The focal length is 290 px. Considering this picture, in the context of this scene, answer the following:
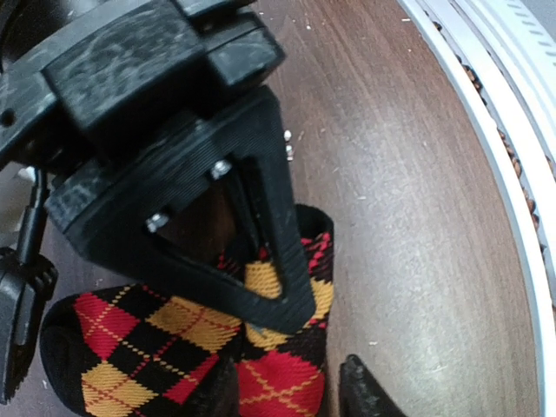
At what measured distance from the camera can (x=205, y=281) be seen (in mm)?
83

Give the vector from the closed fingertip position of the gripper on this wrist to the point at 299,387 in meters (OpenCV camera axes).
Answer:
(0.004, 0.015, 0.011)

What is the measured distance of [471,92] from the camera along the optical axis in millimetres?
138

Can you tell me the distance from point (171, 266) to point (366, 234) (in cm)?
8.5

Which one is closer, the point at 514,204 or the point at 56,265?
the point at 514,204

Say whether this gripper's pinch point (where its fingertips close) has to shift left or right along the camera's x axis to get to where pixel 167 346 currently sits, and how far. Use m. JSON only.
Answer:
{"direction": "left", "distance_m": 0.056}

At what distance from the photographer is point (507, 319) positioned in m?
0.107

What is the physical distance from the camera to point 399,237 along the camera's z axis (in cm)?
12.4

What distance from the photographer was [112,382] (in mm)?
113

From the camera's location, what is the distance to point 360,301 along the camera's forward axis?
0.120 metres

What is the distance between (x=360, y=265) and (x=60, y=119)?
0.118 metres

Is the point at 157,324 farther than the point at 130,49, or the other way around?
the point at 157,324

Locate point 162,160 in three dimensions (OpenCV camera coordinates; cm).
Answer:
(-3.0, -1.4, 6.6)

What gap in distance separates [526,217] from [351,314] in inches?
4.15

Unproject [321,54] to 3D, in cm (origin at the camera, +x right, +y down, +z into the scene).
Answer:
(2.1, -9.8, 15.7)

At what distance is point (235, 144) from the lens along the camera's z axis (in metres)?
0.075

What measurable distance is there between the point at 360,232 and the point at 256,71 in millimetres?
91

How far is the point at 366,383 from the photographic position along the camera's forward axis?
0.232 ft

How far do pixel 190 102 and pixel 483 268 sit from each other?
0.449 ft

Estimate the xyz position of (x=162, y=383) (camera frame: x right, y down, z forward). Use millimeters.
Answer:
(-58, 77, 113)

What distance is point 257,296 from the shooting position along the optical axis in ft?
0.312

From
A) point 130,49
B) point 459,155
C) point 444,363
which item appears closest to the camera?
point 130,49

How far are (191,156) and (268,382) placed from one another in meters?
0.090

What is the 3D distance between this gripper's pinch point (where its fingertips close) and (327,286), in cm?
3.7

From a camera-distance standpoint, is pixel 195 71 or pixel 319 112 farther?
pixel 319 112

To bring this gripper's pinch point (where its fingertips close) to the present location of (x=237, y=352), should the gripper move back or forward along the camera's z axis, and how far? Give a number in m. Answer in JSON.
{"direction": "forward", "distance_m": 0.022}

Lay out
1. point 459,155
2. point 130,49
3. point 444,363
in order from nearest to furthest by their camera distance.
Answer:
point 130,49 → point 444,363 → point 459,155
